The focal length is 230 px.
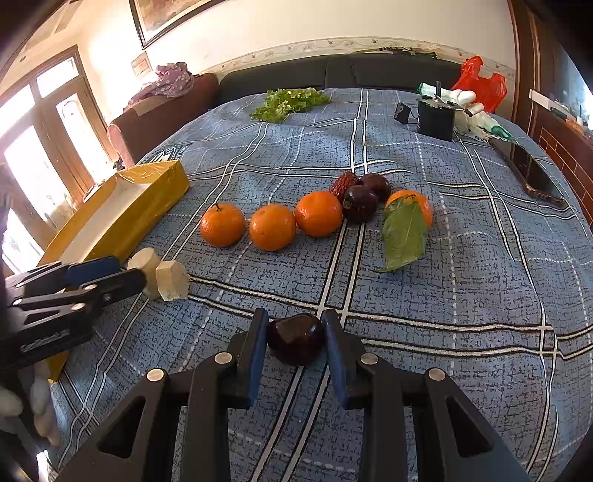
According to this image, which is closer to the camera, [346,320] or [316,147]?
[346,320]

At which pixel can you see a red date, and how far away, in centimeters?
(342, 184), 17.6 centimeters

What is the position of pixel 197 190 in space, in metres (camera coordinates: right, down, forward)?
(-0.117, -0.082, 0.256)

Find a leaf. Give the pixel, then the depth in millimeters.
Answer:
(407, 219), 127 millimeters

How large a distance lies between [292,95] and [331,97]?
10.5 centimetres

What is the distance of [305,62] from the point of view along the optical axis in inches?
40.97

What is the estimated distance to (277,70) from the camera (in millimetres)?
1124

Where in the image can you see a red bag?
[482,83]

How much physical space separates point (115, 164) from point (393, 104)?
298.4 centimetres

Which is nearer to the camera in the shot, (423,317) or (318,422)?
(318,422)

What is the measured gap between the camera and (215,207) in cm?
17.4

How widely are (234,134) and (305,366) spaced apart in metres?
0.389

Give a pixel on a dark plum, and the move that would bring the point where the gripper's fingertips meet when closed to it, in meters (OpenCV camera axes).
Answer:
[295, 339], offset (0.000, 0.003, -0.025)

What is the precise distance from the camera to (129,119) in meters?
0.896

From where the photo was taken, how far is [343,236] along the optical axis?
16.6 cm

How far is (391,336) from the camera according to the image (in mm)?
113

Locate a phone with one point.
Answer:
[528, 169]

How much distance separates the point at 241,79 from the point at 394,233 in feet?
5.565

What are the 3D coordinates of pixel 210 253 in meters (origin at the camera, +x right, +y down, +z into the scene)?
(-0.069, -0.002, 0.183)

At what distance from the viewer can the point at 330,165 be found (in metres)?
0.232

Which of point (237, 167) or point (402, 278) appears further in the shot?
point (237, 167)

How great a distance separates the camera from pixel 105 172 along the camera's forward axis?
2.188m
